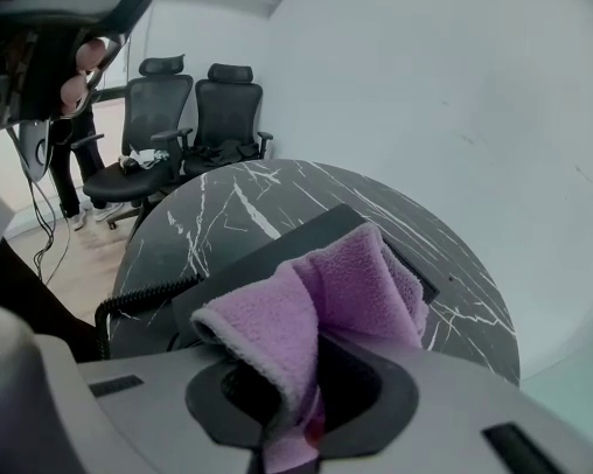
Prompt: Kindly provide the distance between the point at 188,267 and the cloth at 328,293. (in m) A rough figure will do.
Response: roughly 0.17 m

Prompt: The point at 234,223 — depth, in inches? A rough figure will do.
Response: roughly 10 in

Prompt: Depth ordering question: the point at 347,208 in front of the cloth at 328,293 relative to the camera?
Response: no

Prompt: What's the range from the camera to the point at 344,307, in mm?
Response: roughly 94 mm

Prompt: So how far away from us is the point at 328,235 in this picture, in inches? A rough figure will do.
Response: roughly 6 in

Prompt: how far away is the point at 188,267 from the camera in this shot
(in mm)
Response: roughly 191 mm

